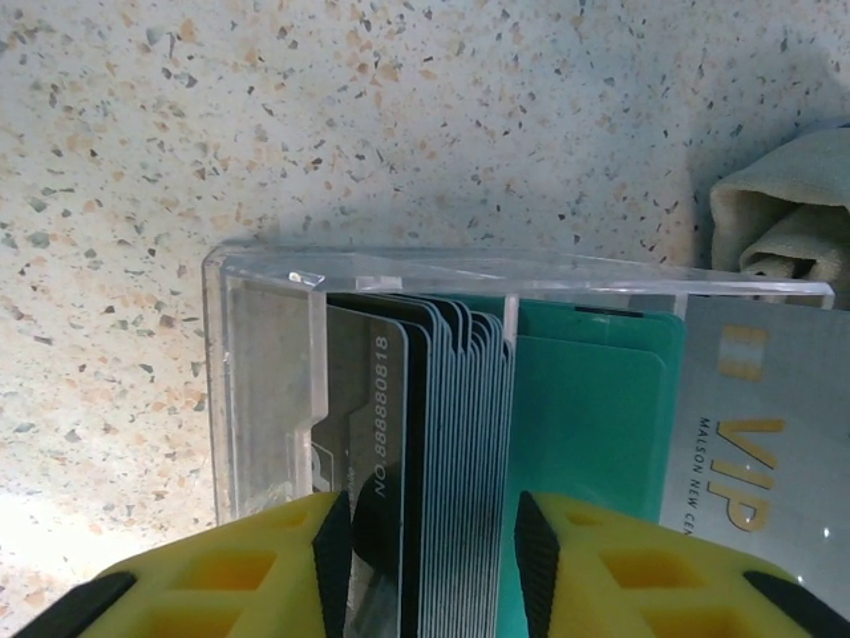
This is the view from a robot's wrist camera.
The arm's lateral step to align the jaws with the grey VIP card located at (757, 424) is 6.7 cm to the right.
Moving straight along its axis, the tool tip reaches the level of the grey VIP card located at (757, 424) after 1.8 cm.
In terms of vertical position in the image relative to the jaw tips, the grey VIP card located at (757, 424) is further up.
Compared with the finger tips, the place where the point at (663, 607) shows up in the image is lower.
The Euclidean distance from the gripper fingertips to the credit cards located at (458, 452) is 1.8 cm.
